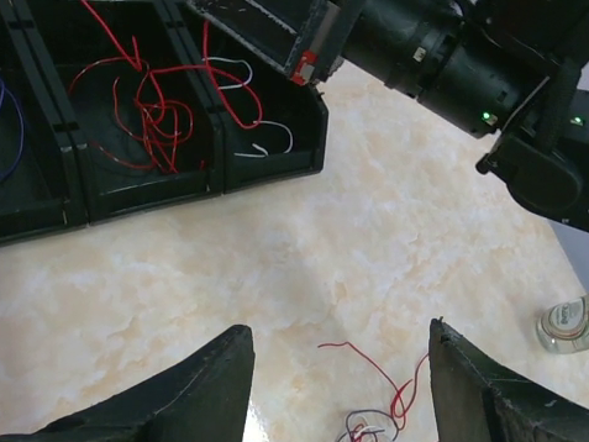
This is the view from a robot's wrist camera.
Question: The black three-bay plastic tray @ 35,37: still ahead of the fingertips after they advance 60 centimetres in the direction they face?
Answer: no

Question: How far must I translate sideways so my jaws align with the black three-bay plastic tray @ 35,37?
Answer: 22.8 centimetres to the left

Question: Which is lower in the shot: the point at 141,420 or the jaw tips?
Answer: the point at 141,420

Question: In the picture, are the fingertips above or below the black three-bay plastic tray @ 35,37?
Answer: below

